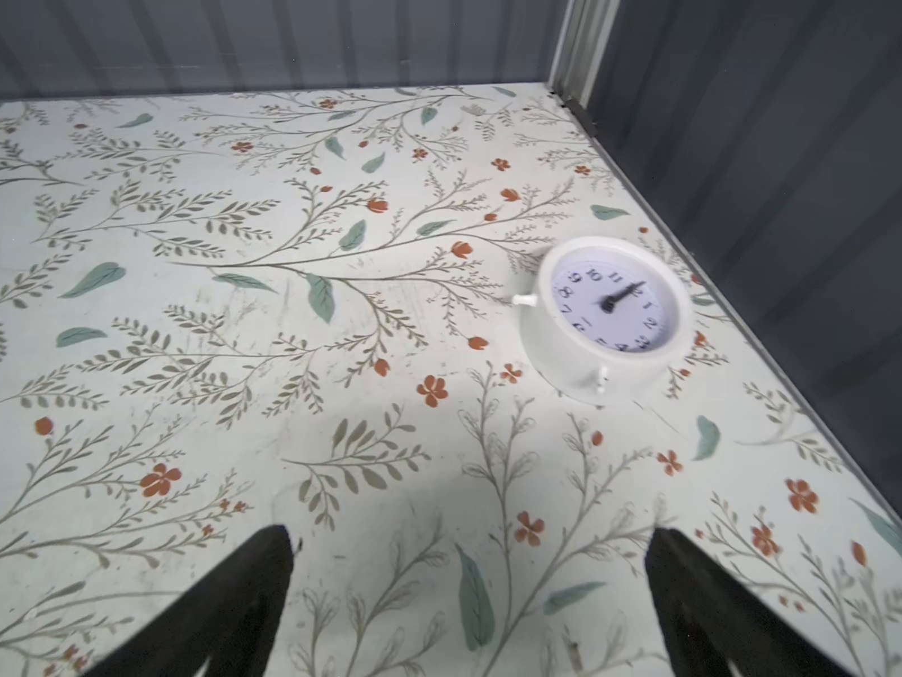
> In image terms, is the round white plastic clock left of the end effector? Answer yes or no.
no
> find the forward offset of the round white plastic clock from the fingertips along the gripper's axis
Report lengths in millimetres. Leave out the unit.
125
